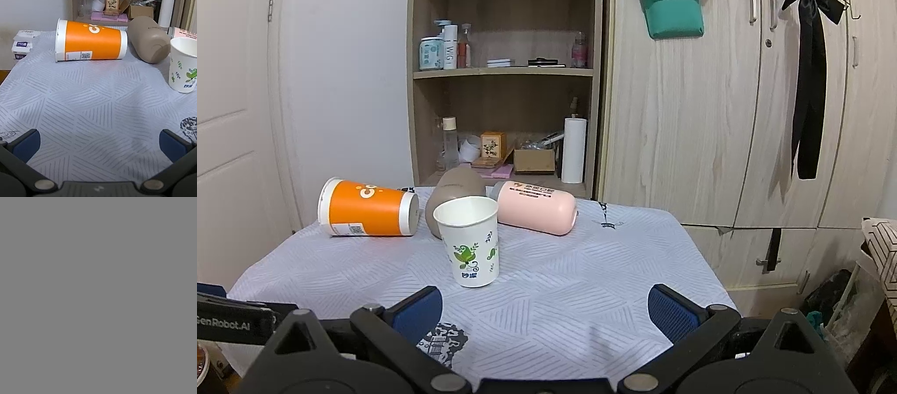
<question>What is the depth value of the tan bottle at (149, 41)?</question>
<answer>34.2cm</answer>
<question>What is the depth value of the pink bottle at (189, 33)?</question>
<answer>38.4cm</answer>
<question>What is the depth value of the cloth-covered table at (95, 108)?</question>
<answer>27.4cm</answer>
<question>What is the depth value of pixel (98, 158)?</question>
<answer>20.9cm</answer>
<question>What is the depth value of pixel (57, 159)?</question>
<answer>20.5cm</answer>
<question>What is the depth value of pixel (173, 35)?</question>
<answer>39.0cm</answer>
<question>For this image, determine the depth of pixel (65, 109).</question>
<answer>27.0cm</answer>
